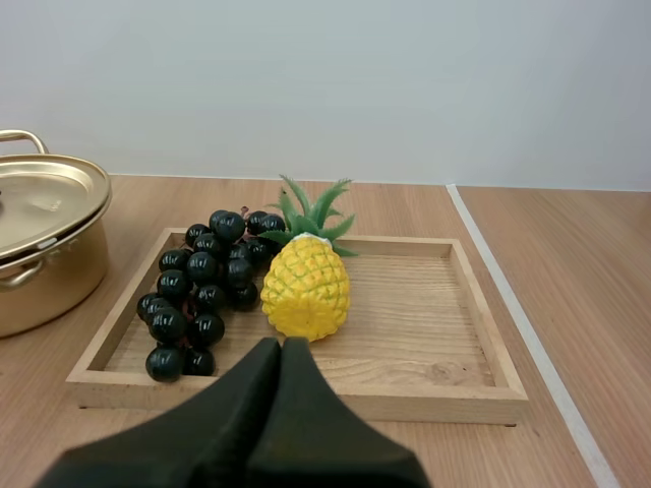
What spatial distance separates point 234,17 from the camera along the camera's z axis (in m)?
0.380

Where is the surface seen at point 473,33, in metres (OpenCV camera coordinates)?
(0.143, -0.212, 0.385)

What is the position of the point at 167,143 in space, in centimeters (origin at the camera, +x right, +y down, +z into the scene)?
(-18.8, -12.2, 46.0)

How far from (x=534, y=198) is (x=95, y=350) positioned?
1.522ft

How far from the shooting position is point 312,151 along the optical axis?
463mm

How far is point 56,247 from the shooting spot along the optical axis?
25.1cm

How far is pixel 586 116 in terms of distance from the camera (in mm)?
433

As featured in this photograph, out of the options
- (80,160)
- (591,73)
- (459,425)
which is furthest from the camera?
(591,73)

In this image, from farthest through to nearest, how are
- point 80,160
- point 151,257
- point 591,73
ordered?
point 591,73 > point 80,160 > point 151,257

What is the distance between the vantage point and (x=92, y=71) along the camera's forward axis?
16.23 inches

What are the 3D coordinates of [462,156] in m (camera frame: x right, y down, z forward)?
(0.158, -0.108, 0.463)

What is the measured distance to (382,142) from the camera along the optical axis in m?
0.455

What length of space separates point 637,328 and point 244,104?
0.416 meters

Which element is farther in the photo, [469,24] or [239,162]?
[239,162]

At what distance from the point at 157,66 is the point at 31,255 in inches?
10.13

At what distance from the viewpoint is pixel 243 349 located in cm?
26.2

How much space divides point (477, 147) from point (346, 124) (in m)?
0.155

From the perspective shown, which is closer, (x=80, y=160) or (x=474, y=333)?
(x=474, y=333)

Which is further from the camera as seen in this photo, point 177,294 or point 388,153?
point 388,153

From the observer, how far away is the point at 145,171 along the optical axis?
1.580 feet

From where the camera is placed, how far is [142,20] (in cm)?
38.2

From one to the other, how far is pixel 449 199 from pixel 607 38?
0.708ft

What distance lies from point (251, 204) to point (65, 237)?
203mm
